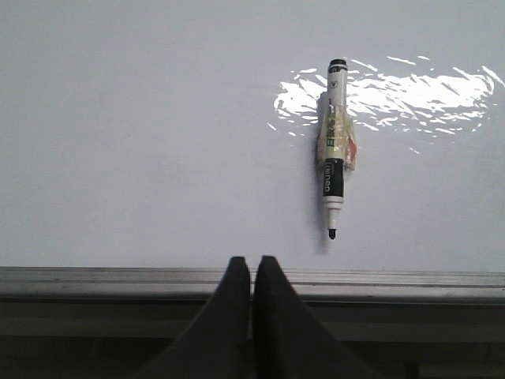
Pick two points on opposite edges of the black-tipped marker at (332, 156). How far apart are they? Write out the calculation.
True span ≈ 13.6 cm
Opposite edges: (331, 238), (334, 59)
Apparent span = √((334 - 331)² + (238 - 59)²) = 179 px
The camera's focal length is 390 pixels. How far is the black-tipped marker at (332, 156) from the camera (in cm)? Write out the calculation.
Distance = focal length · true span / apparent span = 390 · 13.6 / 179 = 29.6 cm
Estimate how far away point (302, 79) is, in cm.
33.1
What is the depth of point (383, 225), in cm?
29.6
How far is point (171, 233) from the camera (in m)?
0.29
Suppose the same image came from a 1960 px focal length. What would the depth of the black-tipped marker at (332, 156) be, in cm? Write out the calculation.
Distance = focal length · true span / apparent span = 1960 · 13.6 / 179 = 148.9 cm
